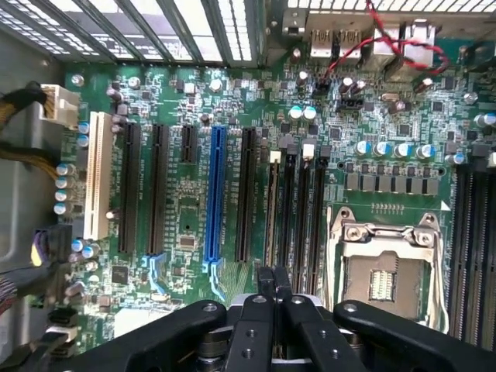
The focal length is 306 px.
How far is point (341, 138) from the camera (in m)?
0.205
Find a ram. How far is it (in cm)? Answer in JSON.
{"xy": [273, 210], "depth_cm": 20.6}
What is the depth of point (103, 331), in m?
0.217
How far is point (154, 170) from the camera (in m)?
0.204
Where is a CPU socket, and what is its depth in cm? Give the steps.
Location: (384, 272)
Edge pixels: (326, 263), (441, 270)
Apparent size = √((441 - 326)² + (270 - 263)²) = 115 px
True size ≈ 7.4 cm
Depth = focal length · true size / apparent size = 306 · 7.4 / 115 = 19.7 cm
